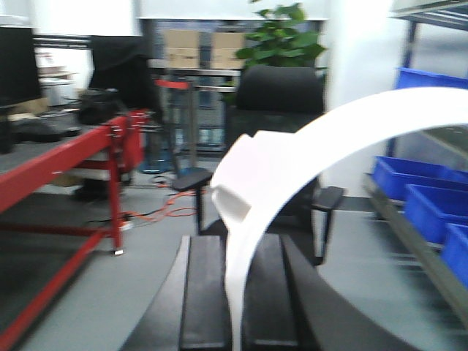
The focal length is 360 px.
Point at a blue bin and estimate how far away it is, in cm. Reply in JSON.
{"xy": [454, 254], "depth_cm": 139.9}
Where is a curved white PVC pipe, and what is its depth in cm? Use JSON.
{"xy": [265, 167], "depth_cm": 10.8}
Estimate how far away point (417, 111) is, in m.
0.084
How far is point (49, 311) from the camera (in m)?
1.692
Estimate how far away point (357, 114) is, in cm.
8.9
